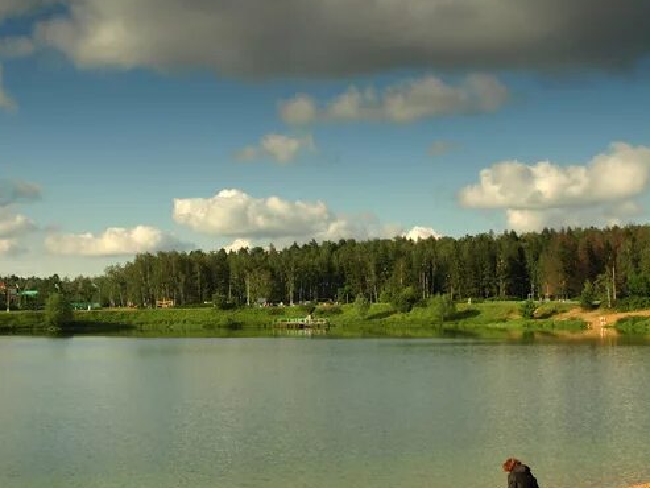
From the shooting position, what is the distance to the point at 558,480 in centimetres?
2656

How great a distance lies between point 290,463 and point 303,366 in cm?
4607

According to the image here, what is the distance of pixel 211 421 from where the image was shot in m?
40.6

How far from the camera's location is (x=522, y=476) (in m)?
17.5

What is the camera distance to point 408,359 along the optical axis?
264ft

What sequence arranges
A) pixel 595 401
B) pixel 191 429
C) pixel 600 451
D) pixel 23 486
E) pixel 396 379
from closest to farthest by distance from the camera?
1. pixel 23 486
2. pixel 600 451
3. pixel 191 429
4. pixel 595 401
5. pixel 396 379

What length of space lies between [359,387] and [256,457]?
85.0 ft

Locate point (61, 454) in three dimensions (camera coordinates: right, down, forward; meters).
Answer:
(-10.73, 8.58, 31.83)

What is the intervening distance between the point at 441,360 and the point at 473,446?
150ft

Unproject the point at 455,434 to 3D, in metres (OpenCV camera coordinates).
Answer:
(5.70, 8.40, 35.70)

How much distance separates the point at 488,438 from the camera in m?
34.5

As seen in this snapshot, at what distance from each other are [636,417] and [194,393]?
26951 mm

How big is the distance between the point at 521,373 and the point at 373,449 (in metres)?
33.4

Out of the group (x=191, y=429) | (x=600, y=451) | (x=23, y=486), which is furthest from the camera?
(x=191, y=429)

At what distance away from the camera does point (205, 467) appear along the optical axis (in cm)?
2911

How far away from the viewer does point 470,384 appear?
184ft

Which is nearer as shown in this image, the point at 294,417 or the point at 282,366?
the point at 294,417

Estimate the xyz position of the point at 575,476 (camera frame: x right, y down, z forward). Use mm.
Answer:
(8271, 7748, 27241)

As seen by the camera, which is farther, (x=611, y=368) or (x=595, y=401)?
(x=611, y=368)

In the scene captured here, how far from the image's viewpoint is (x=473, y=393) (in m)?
50.7

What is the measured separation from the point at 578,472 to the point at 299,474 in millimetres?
9434

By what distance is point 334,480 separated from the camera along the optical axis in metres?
26.9

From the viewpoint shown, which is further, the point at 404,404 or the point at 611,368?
the point at 611,368
